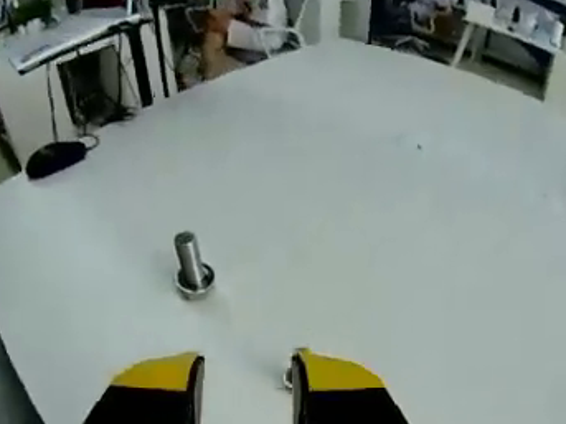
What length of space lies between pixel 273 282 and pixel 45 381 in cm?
23.5

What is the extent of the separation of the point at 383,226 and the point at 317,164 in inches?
5.68

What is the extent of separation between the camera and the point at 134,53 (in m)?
0.793

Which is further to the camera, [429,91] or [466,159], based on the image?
[429,91]

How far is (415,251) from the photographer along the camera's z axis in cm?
36.3

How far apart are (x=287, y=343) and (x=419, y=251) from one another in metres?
0.179

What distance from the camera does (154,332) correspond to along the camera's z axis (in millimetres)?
281

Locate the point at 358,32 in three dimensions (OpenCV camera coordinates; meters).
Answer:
(0.904, -1.981, 3.481)

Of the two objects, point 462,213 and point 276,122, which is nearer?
point 462,213

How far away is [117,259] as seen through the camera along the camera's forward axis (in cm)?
34.4

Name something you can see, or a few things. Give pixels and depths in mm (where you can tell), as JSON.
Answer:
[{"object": "stud", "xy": [192, 263], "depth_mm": 288}, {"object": "black mouse", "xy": [58, 157], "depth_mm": 473}, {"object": "small bolt", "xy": [287, 376]}]

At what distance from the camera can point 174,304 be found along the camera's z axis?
30.6 centimetres

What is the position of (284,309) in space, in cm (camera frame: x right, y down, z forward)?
(0.3, 8.8, 30.8)

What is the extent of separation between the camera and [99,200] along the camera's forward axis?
421 mm

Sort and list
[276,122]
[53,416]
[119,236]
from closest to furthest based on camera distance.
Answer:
[53,416] < [119,236] < [276,122]

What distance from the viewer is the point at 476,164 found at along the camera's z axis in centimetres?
50.4

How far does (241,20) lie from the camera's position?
2.152 m

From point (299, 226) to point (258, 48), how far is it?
7.040 ft
